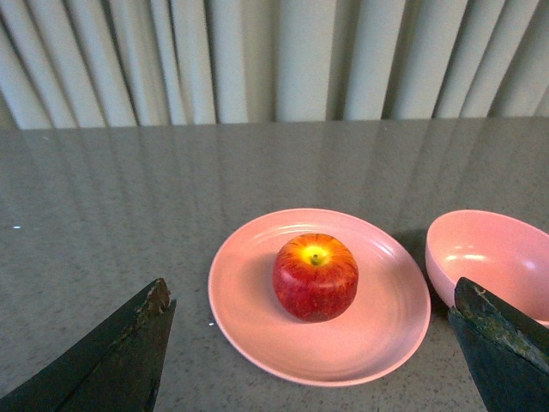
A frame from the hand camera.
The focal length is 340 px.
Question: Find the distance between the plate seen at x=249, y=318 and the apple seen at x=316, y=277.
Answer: 7.8 centimetres

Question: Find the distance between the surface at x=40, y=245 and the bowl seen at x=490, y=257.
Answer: 48.1 centimetres

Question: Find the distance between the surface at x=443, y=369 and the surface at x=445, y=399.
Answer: 2.4 centimetres

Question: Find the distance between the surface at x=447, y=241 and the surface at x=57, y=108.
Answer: 61.8 centimetres

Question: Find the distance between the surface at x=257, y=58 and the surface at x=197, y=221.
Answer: 32.6 centimetres

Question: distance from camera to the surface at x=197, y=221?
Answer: 41.0 centimetres

